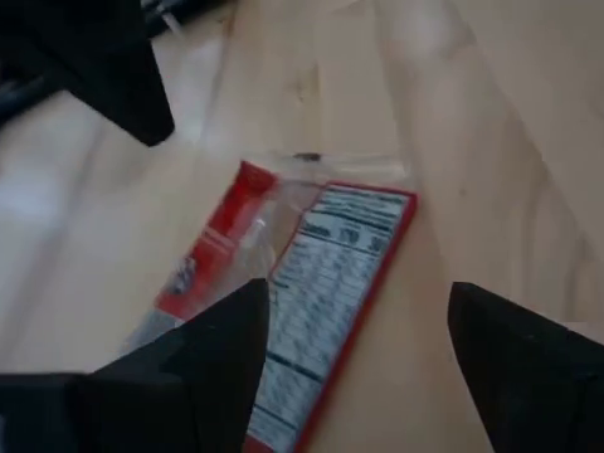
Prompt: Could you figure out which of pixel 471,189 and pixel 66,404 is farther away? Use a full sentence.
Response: Comparing pixel 471,189 with pixel 66,404, the object at greater depth is pixel 471,189.

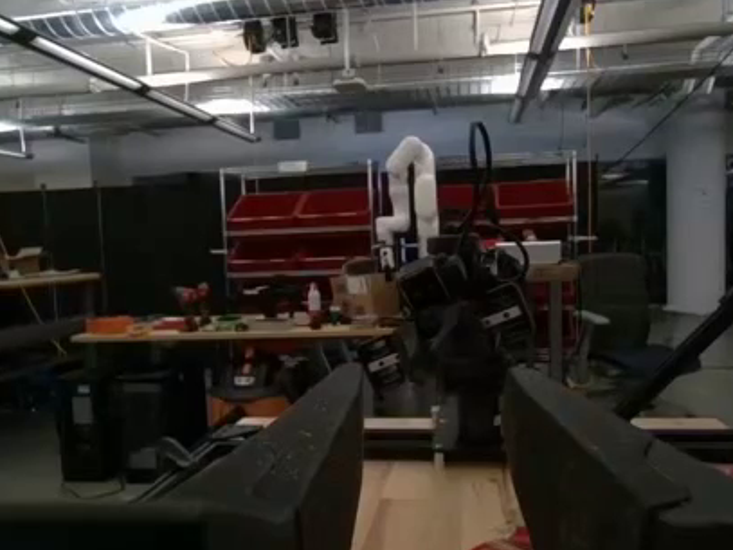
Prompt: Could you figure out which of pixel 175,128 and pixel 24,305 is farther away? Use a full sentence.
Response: Comparing pixel 175,128 with pixel 24,305, the object at greater depth is pixel 175,128.

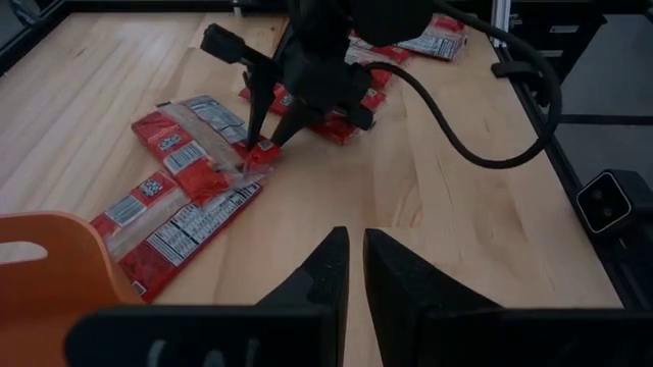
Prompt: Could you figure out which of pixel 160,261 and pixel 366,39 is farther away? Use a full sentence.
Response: Comparing pixel 160,261 with pixel 366,39, the object at greater depth is pixel 160,261.

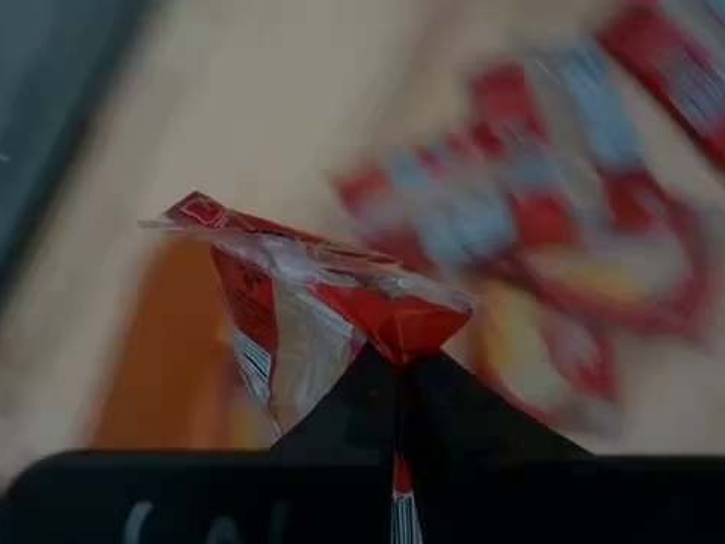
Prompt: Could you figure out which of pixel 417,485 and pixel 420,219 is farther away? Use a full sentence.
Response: Comparing pixel 417,485 with pixel 420,219, the object at greater depth is pixel 420,219.

